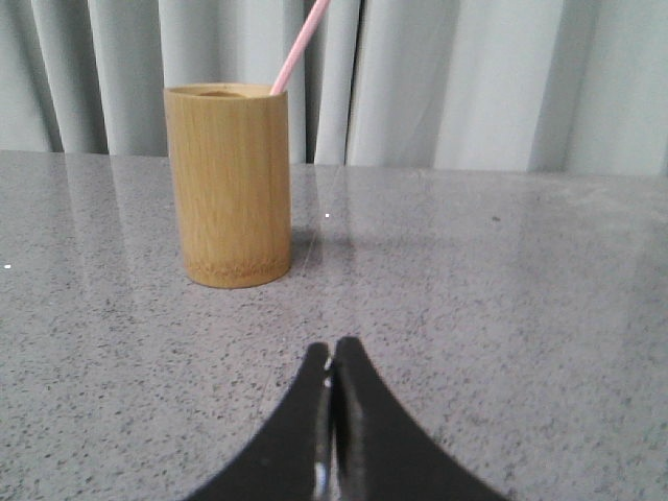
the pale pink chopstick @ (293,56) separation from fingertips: 26 cm
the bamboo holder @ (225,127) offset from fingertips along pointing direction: 21 cm
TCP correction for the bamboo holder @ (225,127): left 7 cm, up 2 cm
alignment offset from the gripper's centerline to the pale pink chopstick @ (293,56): left 3 cm, up 6 cm
